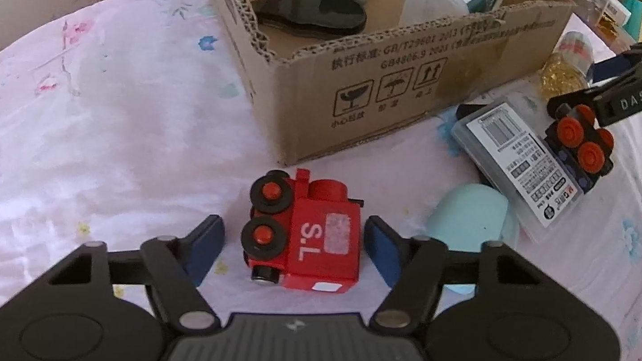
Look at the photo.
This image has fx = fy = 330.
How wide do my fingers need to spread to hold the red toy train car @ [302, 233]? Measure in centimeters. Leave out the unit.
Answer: 4.7
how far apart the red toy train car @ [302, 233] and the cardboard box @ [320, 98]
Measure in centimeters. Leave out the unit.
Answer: 5.7
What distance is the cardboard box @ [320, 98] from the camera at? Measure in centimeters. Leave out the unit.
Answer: 14.2
